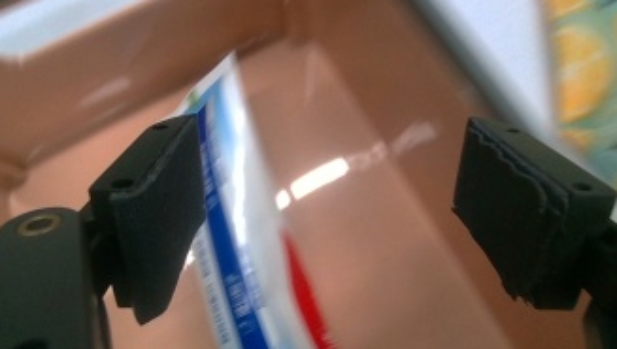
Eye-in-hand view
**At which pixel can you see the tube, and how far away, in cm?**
x=234, y=268, 14.3 centimetres

